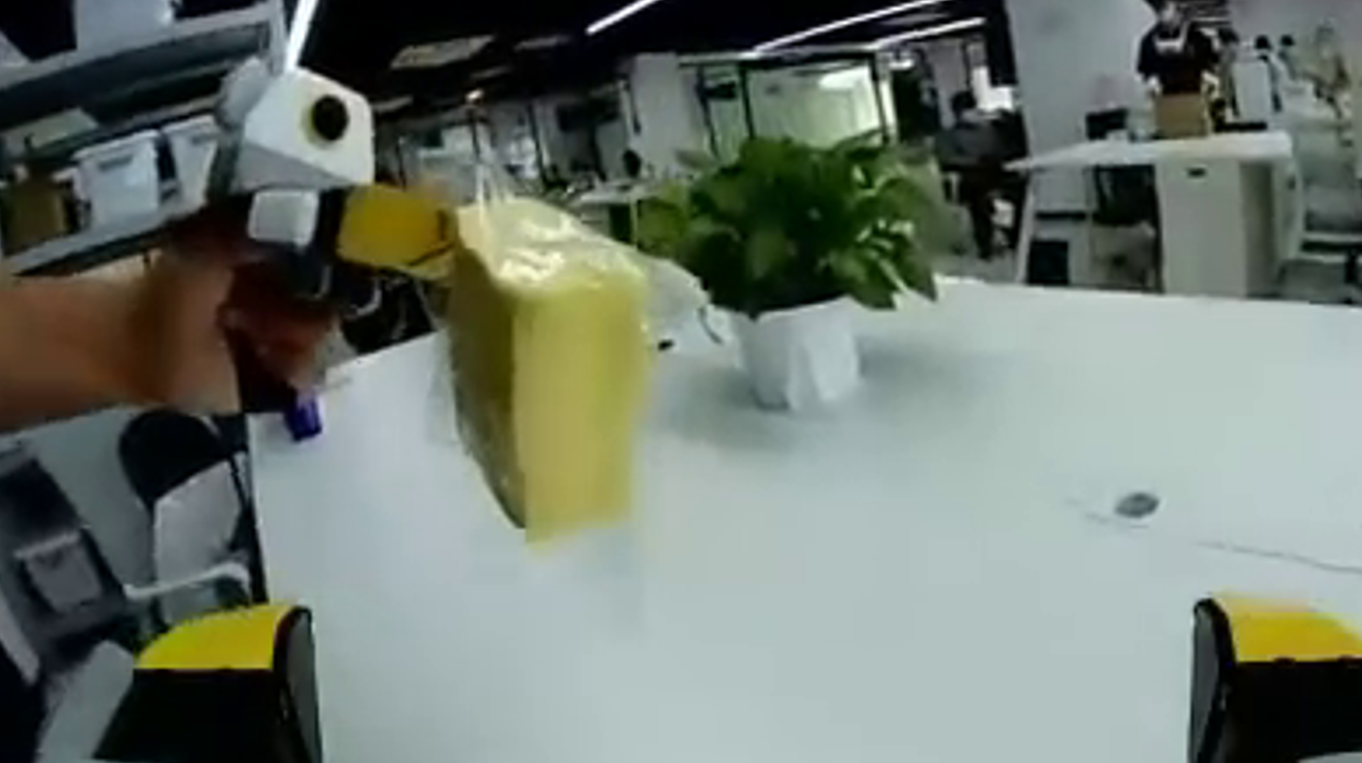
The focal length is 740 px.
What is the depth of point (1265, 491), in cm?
50.8
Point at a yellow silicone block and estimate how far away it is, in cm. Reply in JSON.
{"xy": [551, 302], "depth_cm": 18.5}
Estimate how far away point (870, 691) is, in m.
0.403
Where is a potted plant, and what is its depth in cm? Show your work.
Location: (800, 232)
Edges: (730, 309), (908, 179)
Apparent span = sqrt((908 - 730)^2 + (309 - 179)^2) = 220 px
Physical span: about 26.1 cm
Depth = focal length * physical span / apparent span = 740 * 26.1 / 220 = 87.8 cm
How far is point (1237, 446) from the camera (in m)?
0.594
